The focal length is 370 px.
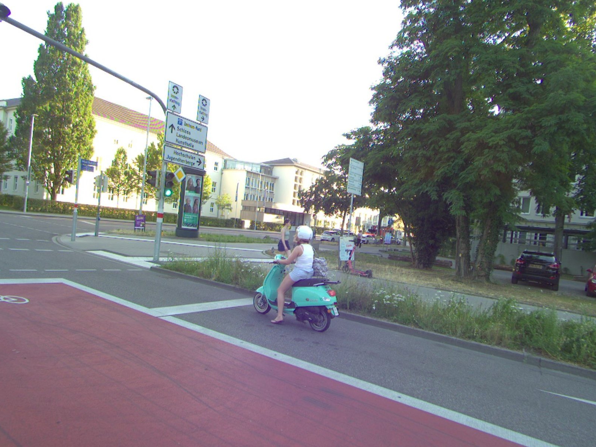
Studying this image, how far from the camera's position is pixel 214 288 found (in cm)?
923

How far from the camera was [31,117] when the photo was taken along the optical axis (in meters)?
36.5

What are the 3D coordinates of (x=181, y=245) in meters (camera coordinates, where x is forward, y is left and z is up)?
(19.24, 6.14, -1.10)

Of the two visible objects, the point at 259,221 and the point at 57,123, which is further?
the point at 259,221

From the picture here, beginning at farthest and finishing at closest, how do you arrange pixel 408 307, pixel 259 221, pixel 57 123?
pixel 259 221 > pixel 57 123 > pixel 408 307

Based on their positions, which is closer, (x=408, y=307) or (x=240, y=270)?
(x=408, y=307)

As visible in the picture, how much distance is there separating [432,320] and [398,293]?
3.92 feet

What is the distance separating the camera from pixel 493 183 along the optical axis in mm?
14698

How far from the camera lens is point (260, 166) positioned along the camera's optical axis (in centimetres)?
7888

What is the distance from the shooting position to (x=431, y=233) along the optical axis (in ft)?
66.6

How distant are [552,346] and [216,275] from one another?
24.1 ft

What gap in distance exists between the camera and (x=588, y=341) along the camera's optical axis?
597cm

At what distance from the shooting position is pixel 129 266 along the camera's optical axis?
37.1 ft

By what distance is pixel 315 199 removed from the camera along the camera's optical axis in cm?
3845

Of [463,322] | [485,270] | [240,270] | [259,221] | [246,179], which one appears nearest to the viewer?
[463,322]

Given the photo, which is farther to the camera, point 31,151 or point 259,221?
point 259,221

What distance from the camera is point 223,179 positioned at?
76.1 metres

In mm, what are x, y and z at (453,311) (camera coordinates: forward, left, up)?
(7209, -3038, -1664)

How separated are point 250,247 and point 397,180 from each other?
9.02 metres

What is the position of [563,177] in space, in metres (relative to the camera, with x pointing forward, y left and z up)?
(12.64, -8.98, 1.47)

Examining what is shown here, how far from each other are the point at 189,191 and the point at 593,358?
21872 mm

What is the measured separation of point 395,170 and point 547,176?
7.35 metres

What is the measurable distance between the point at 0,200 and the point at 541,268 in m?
44.8
